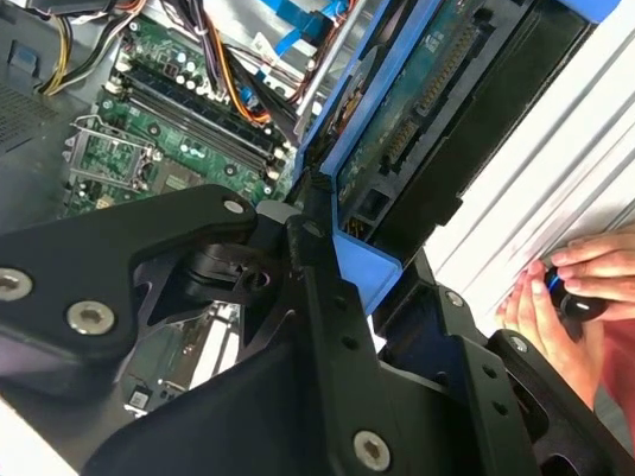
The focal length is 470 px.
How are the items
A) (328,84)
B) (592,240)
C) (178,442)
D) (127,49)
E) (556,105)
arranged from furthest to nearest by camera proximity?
(592,240)
(556,105)
(127,49)
(328,84)
(178,442)

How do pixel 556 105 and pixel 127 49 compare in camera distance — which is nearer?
pixel 127 49

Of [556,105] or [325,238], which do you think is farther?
[556,105]

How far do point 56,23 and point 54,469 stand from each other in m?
0.430

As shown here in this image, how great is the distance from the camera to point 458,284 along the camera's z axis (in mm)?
510

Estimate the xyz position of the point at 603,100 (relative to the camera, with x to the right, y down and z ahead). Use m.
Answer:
(0.253, -0.122, 0.409)

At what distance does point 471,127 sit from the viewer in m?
0.112

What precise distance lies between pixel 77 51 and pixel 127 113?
6.2 cm

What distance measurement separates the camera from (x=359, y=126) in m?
0.146

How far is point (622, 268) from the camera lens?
415 mm

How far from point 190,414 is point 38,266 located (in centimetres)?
3.3

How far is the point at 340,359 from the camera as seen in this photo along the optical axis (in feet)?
0.258

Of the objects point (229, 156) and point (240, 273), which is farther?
point (229, 156)

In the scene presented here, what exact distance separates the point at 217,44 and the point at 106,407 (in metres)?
0.312

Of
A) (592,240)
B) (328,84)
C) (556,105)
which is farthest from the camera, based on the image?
(592,240)

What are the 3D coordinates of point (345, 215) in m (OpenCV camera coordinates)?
(0.008, -0.006, 0.131)

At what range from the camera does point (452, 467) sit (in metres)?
0.078

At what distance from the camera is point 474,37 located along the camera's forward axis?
4.11 inches

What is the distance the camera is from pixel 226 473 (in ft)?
0.203

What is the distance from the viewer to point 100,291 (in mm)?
74

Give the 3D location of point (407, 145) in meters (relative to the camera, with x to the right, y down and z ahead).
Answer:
(0.023, -0.023, 0.119)
